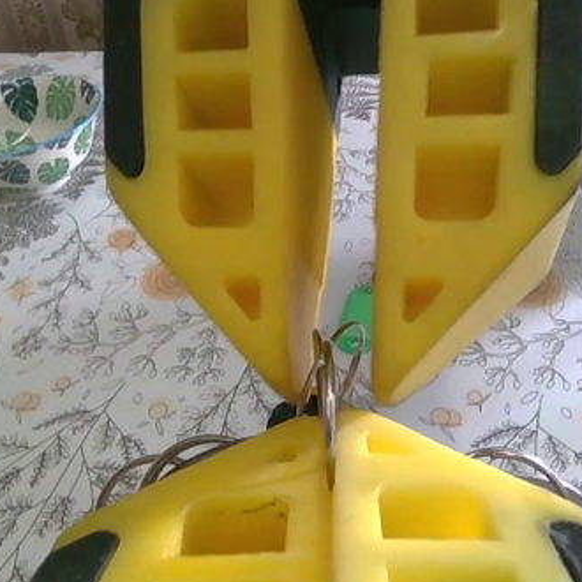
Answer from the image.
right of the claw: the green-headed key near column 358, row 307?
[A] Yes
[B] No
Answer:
[A]
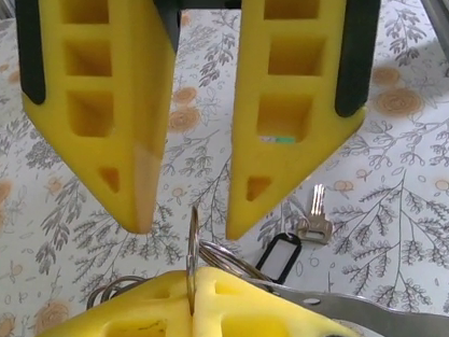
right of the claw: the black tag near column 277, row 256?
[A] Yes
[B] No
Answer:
[A]
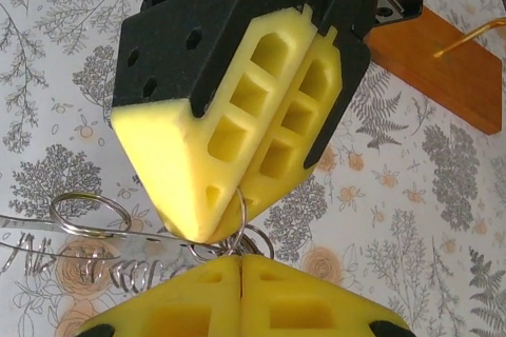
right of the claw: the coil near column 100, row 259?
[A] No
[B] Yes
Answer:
[A]
